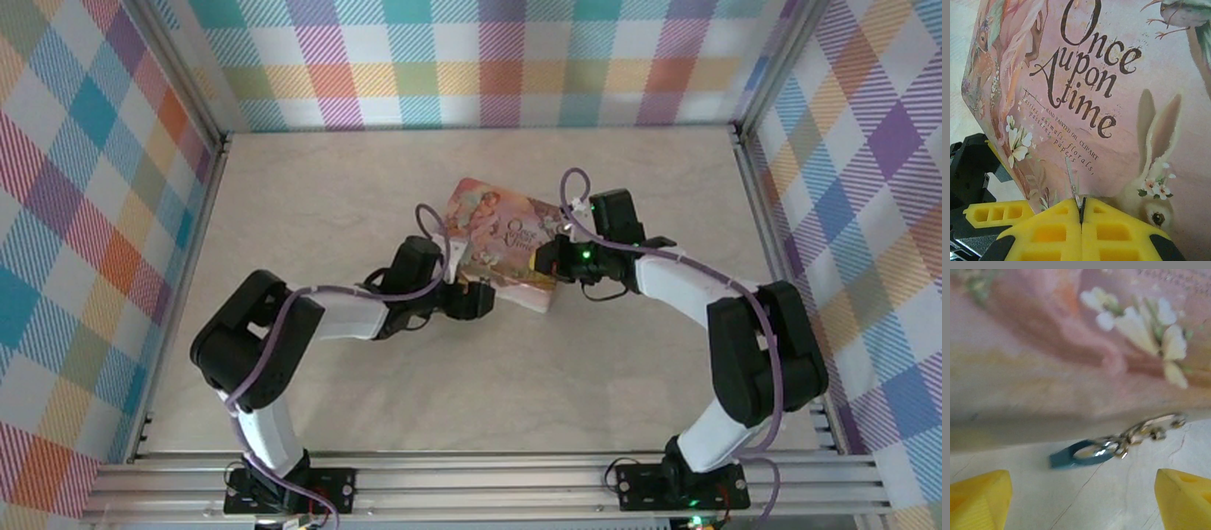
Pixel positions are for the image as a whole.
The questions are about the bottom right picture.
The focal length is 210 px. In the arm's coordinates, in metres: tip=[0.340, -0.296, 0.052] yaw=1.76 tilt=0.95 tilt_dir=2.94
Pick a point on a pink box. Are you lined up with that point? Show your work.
Pink box: at (1073, 350)
Where the gripper would land if it went straight down: (1056, 483)
Offset right in the picture: about -0.030 m, ignoring height (the point only appears right of the landing spot because of the viewpoint)
Offset up in the picture: about 0.024 m
Picture right, in the arm's axes = (cos(yaw), sin(yaw)) = (cos(1.76), sin(1.76)) = (-0.188, 0.982)
Picture up, in the arm's axes = (-sin(yaw), cos(yaw)) = (-0.982, -0.188)
Move = offset right * picture right + offset up * picture up = -0.030 * (-0.188, 0.982) + 0.024 * (-0.982, -0.188) = (-0.018, -0.034) m
Target = tip + move = (0.340, -0.296) + (-0.018, -0.034) = (0.322, -0.330) m
Length of the move = sqrt((-0.018)^2 + (-0.034)^2) = 0.038 m
Lined up (within 0.02 m)? 0.038 >= 0.02, so no
